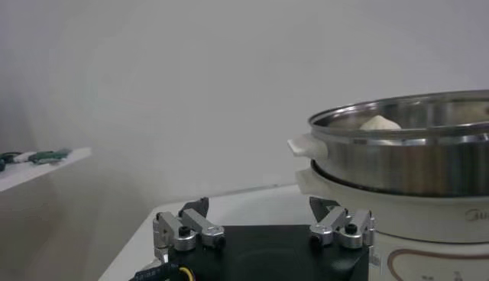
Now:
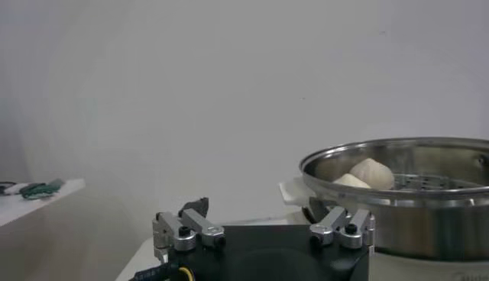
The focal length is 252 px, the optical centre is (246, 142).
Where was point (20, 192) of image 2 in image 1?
[29, 160]
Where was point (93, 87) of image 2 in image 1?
[94, 55]
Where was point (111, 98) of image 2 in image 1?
[113, 67]
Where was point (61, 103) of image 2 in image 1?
[63, 73]
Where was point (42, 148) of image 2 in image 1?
[47, 119]
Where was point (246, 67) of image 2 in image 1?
[250, 30]
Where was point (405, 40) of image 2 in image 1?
out of view
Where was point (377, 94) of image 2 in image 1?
[385, 56]
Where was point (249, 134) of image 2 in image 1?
[254, 101]
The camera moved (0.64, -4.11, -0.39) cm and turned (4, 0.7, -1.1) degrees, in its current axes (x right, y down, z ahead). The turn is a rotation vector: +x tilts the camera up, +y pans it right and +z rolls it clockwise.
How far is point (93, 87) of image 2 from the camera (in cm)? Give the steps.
Same point in image 1: (94, 55)
Lens distortion: small
Corrected for the turn = (94, 55) rotated by (-4, -0.7, 1.1) degrees = (95, 71)
Shift in y = 71 - 87 = -16 px
Pixels from centre = 71 - 142 = -71 px
Depth = (focal length * move down - pixels from centre * move ahead) / shift = (252 * (-4.11) - (-71) * (-0.39)) / (-16) = (-1035.72 - 27.69) / (-16) = -1063.41 / (-16) = 66.5 cm
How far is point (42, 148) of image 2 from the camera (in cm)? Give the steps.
Same point in image 1: (47, 119)
Lens distortion: small
Corrected for the turn = (47, 119) rotated by (-4, -0.7, 1.1) degrees = (43, 133)
Shift in y = 133 - 148 = -15 px
Pixels from centre = 133 - 142 = -9 px
Depth = (focal length * move down - pixels from centre * move ahead) / shift = (252 * (-4.11) - (-9) * (-0.39)) / (-15) = (-1035.72 - 3.51) / (-15) = -1039.23 / (-15) = 69.3 cm
